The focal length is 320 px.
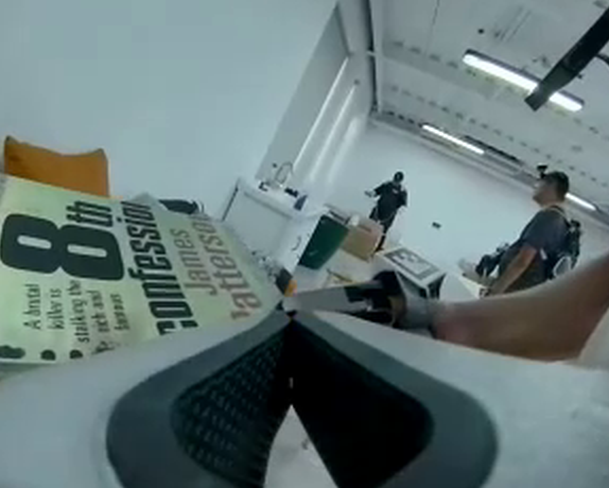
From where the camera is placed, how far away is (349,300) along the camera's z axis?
1.008 ft

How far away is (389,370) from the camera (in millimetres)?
80

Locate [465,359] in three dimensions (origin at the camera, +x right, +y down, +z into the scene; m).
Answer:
(0.042, 0.032, 0.081)

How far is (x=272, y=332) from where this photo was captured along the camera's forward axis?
0.343ft

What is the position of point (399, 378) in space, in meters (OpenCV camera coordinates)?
(0.022, 0.033, 0.076)

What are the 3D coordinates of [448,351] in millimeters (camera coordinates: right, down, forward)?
(39, 31, 86)

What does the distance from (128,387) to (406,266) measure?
1.032ft

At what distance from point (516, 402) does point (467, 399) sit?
0.011 meters

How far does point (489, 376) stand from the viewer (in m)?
0.072

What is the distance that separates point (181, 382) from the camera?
2.88 inches

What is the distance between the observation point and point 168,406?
6.5 cm

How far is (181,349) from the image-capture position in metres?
0.088

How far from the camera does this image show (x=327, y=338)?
9.7cm

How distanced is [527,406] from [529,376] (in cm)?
1.1

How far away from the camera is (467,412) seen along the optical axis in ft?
0.204

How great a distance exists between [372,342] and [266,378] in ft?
0.117
